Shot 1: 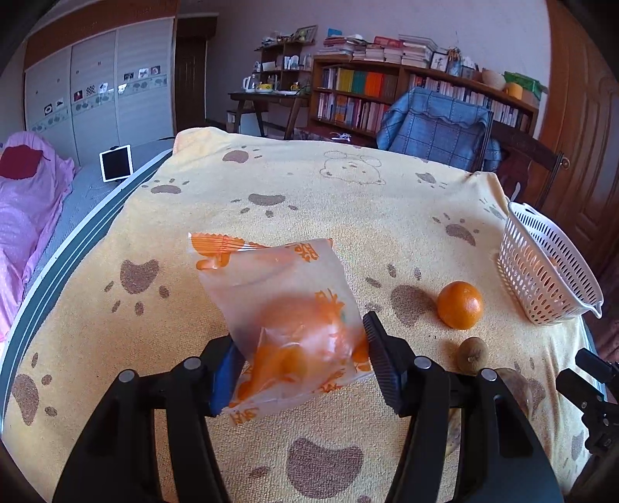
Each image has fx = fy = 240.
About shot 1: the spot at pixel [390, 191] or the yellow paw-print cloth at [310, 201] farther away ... spot at pixel [390, 191]
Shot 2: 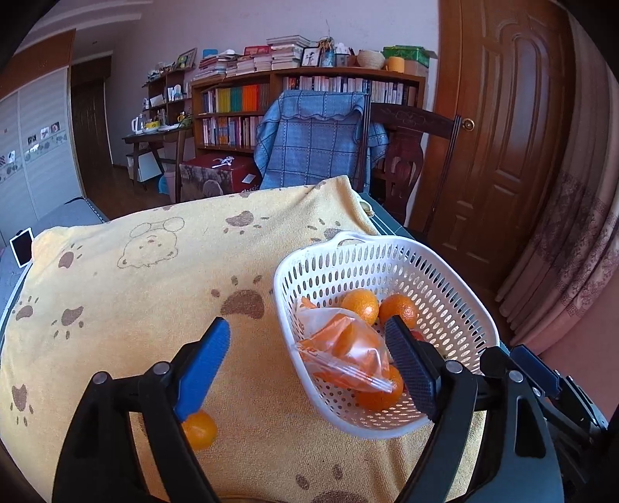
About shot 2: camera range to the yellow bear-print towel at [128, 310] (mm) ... 207
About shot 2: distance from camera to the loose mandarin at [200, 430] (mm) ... 117
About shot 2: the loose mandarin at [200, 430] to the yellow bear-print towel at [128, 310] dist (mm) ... 167
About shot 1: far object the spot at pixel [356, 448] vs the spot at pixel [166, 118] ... spot at pixel [166, 118]
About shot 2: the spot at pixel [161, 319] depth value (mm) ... 208
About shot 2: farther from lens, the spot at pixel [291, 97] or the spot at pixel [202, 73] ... spot at pixel [202, 73]
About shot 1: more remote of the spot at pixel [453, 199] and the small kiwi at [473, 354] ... spot at pixel [453, 199]
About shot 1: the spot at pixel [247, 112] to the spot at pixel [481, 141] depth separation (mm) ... 1746
